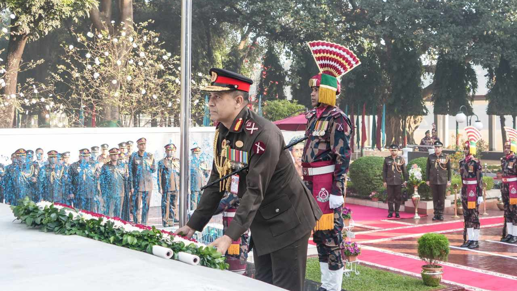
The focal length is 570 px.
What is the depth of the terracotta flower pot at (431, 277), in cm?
632.4
